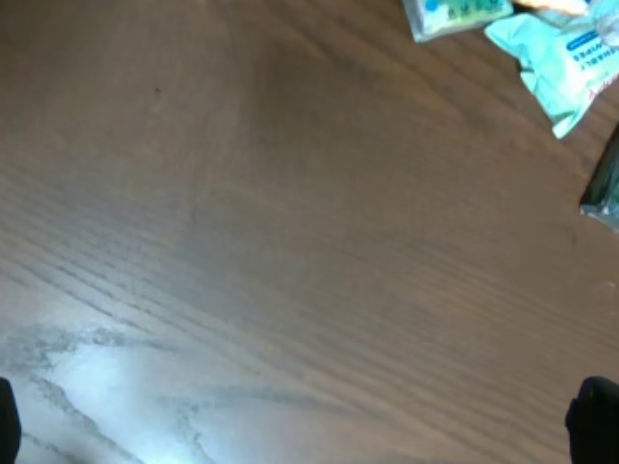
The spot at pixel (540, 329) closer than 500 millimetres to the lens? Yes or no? yes
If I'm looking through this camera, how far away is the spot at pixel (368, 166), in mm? about 328 millimetres
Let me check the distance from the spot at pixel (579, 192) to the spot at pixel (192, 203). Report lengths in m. about 0.23 metres
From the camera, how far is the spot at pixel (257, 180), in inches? about 13 inches
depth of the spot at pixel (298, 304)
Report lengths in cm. about 33 centimetres
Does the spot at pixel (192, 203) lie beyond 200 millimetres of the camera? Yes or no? yes
